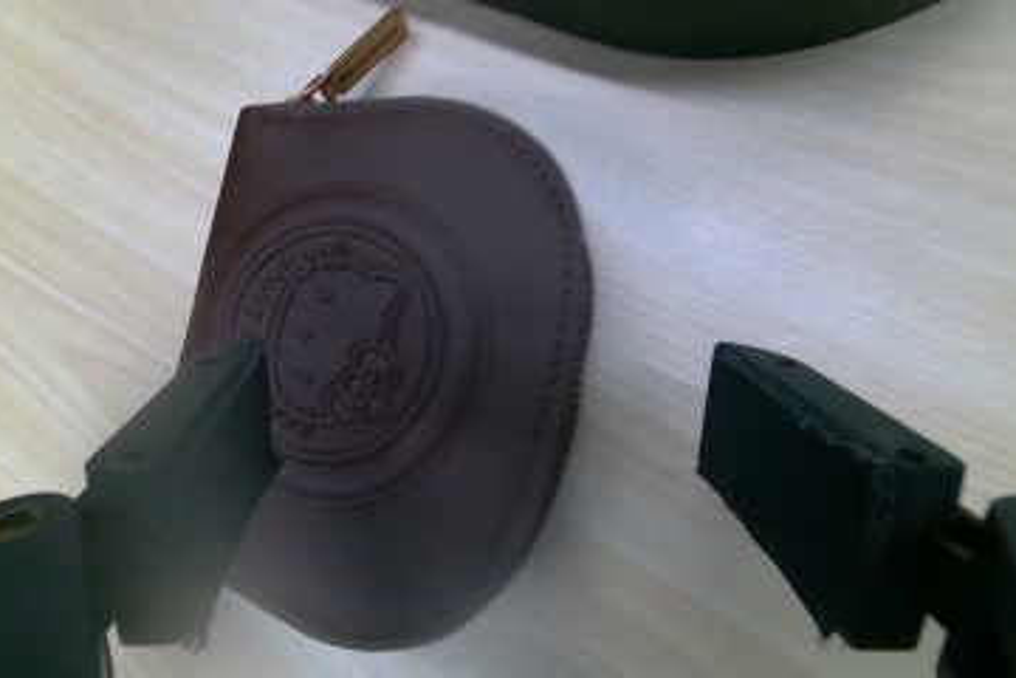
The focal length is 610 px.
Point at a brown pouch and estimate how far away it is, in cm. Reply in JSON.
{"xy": [396, 264], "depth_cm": 11.9}
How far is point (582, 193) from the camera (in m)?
0.13
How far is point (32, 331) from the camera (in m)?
0.18
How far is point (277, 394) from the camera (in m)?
0.12
